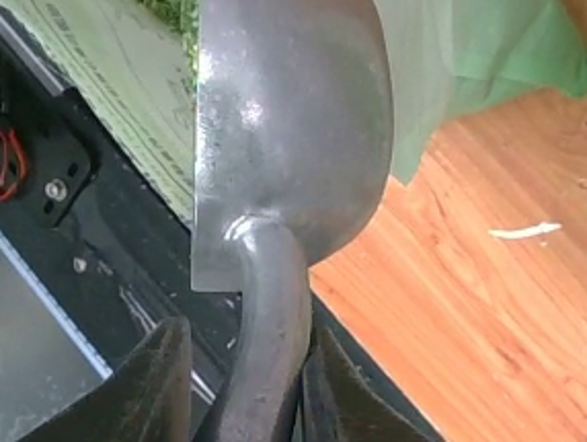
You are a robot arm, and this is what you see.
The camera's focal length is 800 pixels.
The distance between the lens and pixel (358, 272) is 43.0 cm.
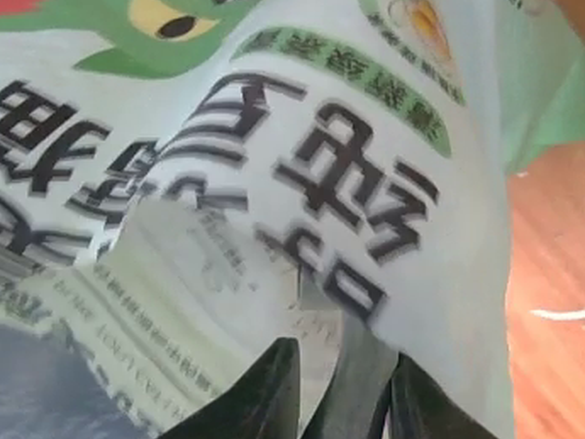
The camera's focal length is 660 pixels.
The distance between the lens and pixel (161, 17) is 19.4 cm.
